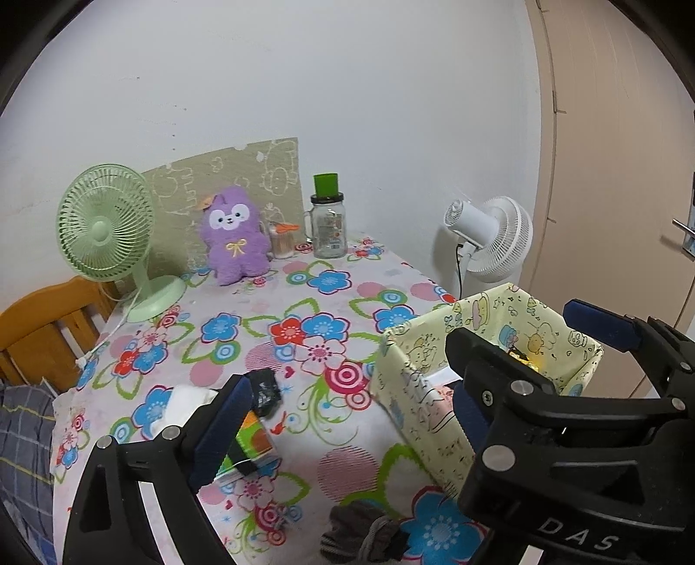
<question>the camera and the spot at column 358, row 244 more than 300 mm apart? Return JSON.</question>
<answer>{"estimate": true}</answer>
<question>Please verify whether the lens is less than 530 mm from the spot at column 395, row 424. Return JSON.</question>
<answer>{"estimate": true}</answer>
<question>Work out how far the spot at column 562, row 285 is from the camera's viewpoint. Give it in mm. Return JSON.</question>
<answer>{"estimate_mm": 929}</answer>
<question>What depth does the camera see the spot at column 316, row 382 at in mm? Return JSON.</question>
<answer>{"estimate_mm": 309}</answer>
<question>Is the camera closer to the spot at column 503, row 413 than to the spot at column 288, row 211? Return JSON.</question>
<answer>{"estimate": true}</answer>
